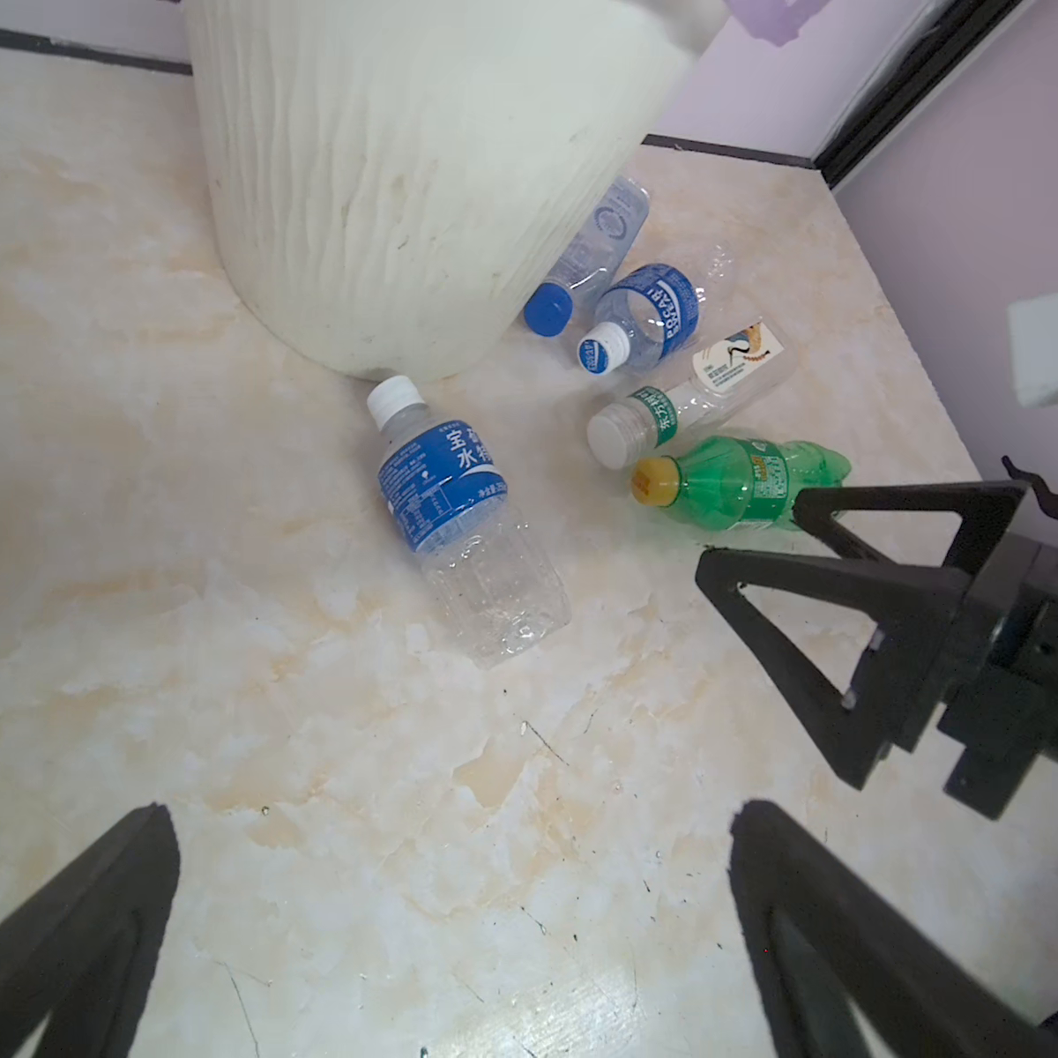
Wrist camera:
If I nudge the yellow-capped green bottle at (734,482) away from the bottle cap at (547,314), which way does it travel in the photo, right or left?
=> right
Taking horizontal pixel position as a number rising toward the right, does the yellow-capped green bottle at (734,482) score higher than the bottle cap at (547,314)?
=> yes
